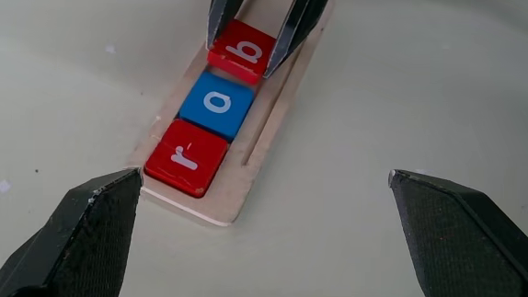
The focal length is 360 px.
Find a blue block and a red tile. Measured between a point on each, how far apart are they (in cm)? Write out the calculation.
Blue block: pixel (216, 106), depth ≈ 18.9 cm
Red tile: pixel (185, 161), depth ≈ 17.5 cm
Difference across the image ≈ 3.2 cm
Depth difference = 18.9 - 17.5 = 1.4 cm
Distance = √(difference across the image² + depth difference²) = √(3.2² + 1.4²) = 3.5 cm
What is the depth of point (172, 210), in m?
0.168
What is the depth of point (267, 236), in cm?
17.1
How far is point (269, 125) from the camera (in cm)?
19.2
